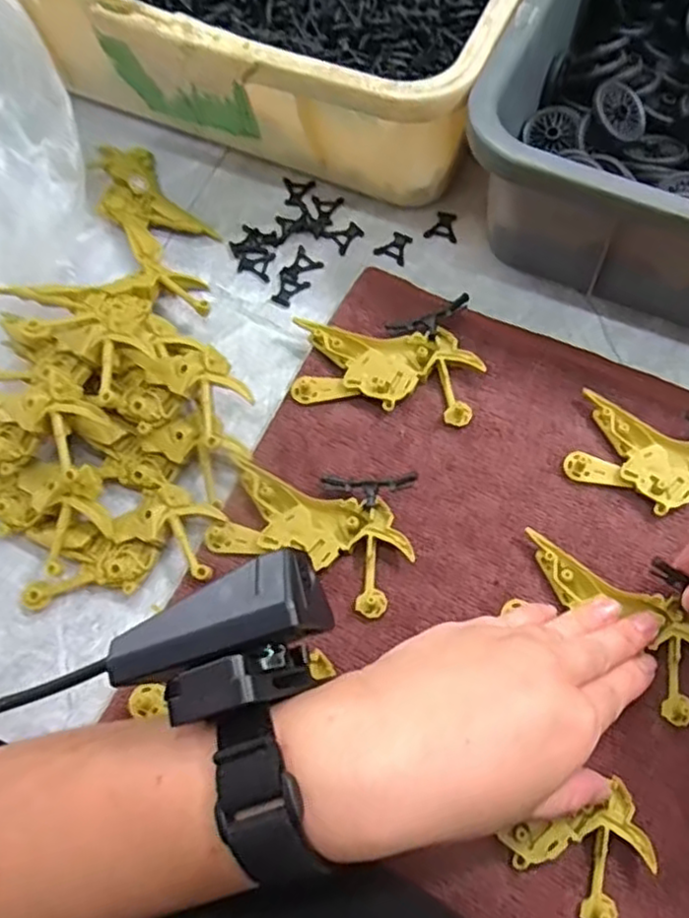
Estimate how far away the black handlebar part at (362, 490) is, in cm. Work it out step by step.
Endpoints: (319, 483), (418, 479)
Real size ≈ 5.0 cm
Size in the image = √((418 − 319)² + (483 − 479)²) = 99 px
Focal length ≈ 680 px
Distance from the camera = focal length × real size / size in the image = 680 × 5.0 / 99 = 34.3 cm
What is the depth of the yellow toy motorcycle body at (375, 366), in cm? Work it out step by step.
Endpoints: (310, 341), (486, 369)
Real size ≈ 9.9 cm
Size in the image = √((486 − 310)² + (369 − 341)²) = 178 px
Distance from the camera = focal length × real size / size in the image = 680 × 9.9 / 178 = 37.8 cm
